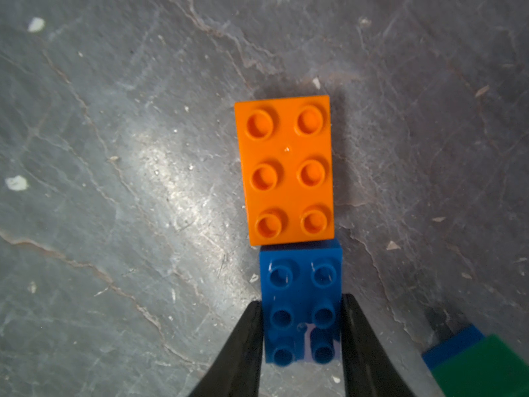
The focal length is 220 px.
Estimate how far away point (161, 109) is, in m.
0.090
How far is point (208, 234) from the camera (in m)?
0.101
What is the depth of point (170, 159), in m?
0.094
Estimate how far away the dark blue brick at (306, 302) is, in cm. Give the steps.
True size ≈ 3.1 cm
Edge pixels: (261, 305), (341, 301)
Size in pixels = √((341 - 261)² + (305 - 301)²) = 80 px
Distance from the camera = focal length · true size / size in pixels = 220 · 3.1 / 80 = 8.5 cm
